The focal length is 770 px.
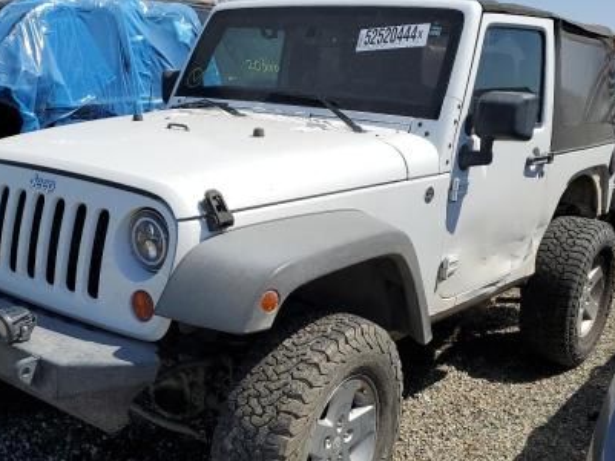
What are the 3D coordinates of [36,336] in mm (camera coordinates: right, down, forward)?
(-858, 334, 2396)

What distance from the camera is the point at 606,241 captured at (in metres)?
4.38

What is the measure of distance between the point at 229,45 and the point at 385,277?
1.72 metres

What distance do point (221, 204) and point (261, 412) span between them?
0.65 m

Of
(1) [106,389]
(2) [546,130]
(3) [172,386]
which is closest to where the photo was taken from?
(1) [106,389]

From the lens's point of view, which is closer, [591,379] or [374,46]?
[374,46]

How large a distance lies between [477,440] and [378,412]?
96 cm

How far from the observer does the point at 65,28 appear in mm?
5114

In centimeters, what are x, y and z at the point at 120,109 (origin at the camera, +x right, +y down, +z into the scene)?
(-129, -83, 533)

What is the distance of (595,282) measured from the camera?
4.53m

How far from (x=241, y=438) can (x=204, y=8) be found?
6.63 m

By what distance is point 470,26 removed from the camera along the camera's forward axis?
3.43m

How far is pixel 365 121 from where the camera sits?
134 inches

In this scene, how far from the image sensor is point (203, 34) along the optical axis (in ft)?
13.8

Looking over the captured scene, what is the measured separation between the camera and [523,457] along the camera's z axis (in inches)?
135

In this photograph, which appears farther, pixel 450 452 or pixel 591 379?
pixel 591 379

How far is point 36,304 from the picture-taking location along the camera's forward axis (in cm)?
264

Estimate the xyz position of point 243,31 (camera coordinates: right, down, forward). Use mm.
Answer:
(-333, -1025, 4021)

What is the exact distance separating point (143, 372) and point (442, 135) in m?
1.67

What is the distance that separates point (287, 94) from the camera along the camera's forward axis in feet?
12.0

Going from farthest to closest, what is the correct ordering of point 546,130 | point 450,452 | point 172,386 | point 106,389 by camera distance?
point 546,130, point 450,452, point 172,386, point 106,389

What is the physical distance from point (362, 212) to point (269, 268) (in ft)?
2.34
